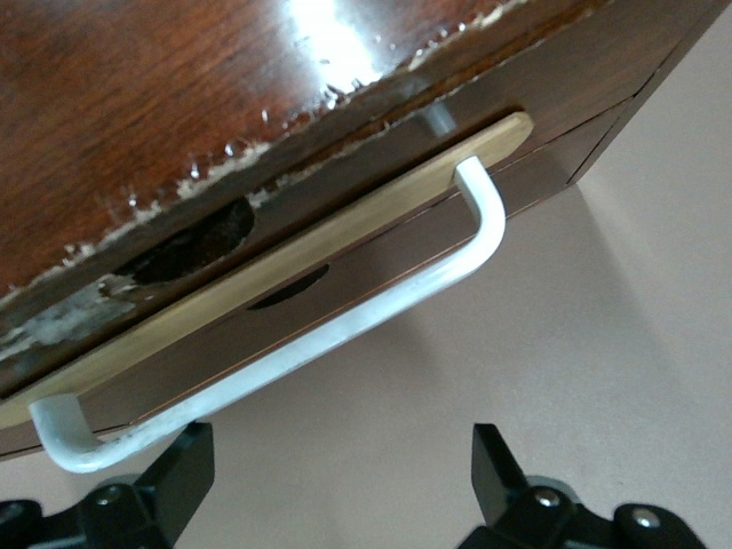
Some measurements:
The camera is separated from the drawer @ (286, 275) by 153 millimetres.
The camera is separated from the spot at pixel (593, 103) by 160 millimetres.
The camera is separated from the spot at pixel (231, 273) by 135 millimetres.
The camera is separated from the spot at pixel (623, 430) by 264 millimetres.
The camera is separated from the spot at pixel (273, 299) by 195 millimetres.
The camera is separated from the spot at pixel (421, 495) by 274 millimetres.
